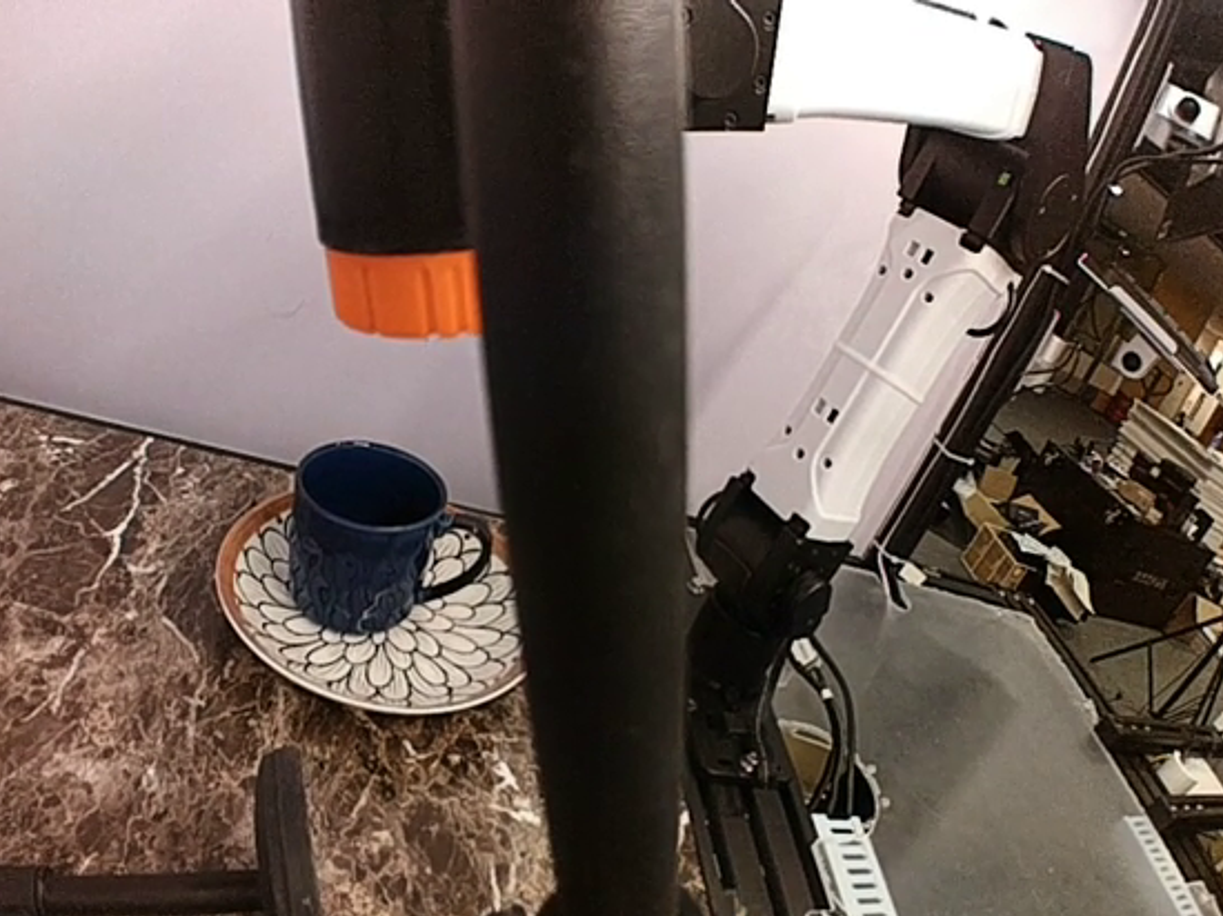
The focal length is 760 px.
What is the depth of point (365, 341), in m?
0.59
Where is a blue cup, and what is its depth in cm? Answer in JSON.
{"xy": [336, 579], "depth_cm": 41.2}
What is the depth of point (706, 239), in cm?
57.4
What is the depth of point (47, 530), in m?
0.41
